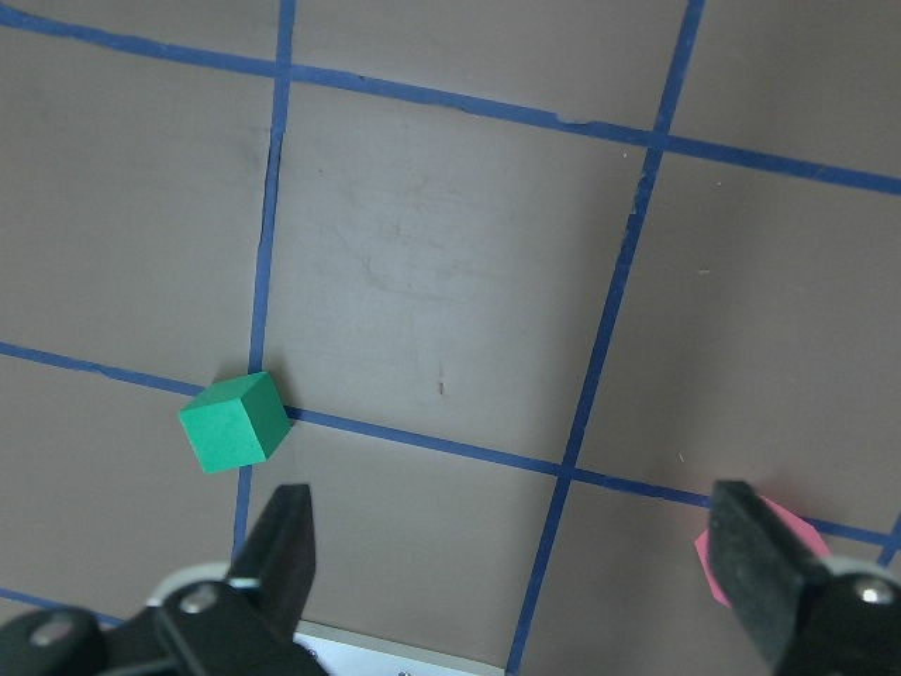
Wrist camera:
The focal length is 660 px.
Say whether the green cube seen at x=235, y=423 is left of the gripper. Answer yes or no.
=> Yes.
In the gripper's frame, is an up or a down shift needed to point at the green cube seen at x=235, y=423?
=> Down.
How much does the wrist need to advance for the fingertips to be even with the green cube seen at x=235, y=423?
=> Approximately 27.1 cm.
